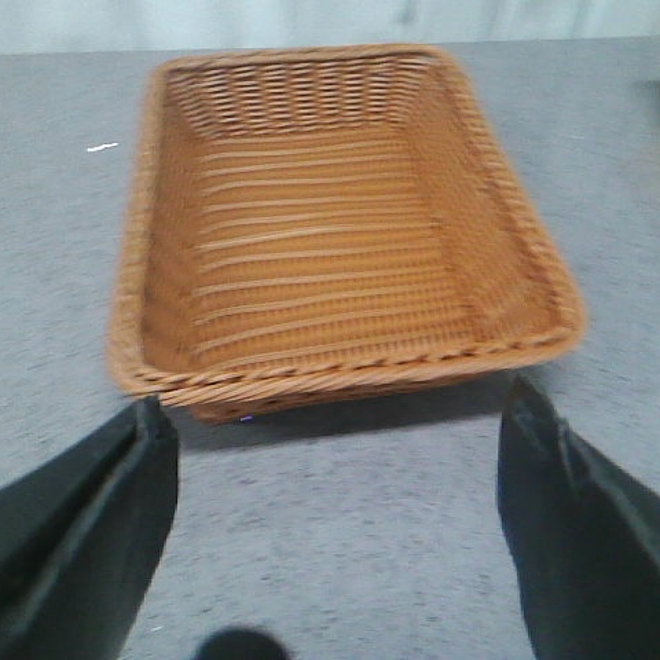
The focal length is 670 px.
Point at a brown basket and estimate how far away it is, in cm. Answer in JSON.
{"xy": [336, 239], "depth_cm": 47.0}
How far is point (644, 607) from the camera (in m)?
0.073
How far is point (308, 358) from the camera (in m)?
0.394
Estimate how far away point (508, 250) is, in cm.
40.7
